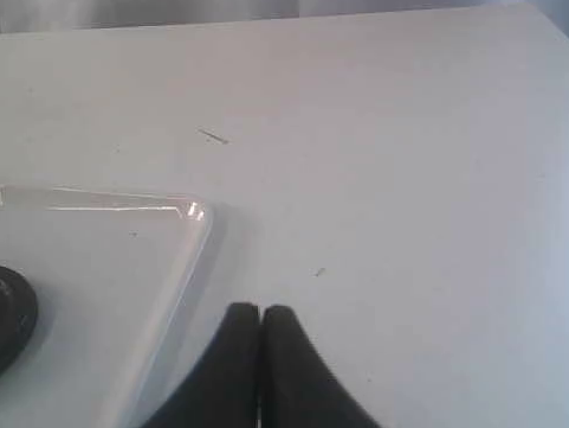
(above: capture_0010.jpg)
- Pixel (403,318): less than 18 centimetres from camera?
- No.
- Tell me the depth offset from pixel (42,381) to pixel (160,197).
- 10.7 centimetres.
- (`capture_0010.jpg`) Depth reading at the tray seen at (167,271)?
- 35.8 centimetres.
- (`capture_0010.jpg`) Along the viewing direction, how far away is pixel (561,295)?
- 32.3 centimetres.
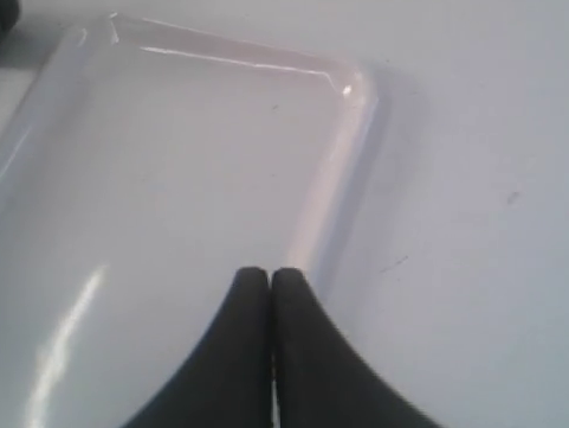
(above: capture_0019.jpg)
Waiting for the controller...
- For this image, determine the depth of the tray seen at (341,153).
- 31.0 centimetres.
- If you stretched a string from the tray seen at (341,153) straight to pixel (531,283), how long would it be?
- 10.9 centimetres.
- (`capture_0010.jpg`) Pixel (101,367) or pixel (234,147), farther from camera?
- Pixel (234,147).
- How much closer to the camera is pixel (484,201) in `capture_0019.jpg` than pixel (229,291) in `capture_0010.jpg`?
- 5.1 centimetres.
